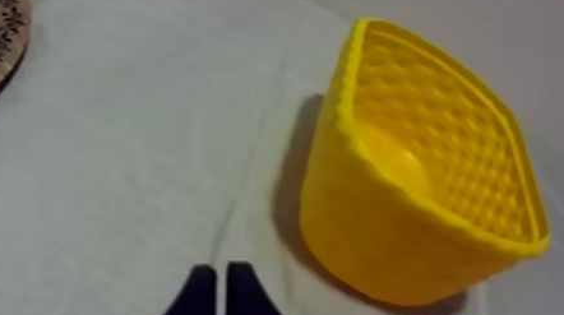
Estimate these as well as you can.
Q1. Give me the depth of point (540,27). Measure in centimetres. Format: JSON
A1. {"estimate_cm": 62.5}

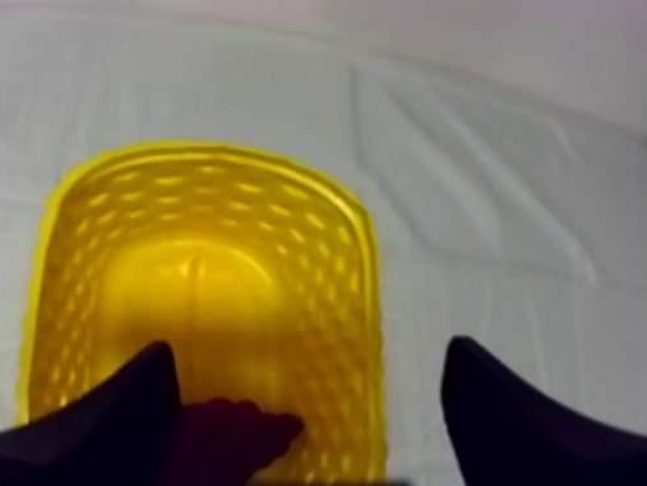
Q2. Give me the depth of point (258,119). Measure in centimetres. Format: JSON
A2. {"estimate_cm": 42.7}

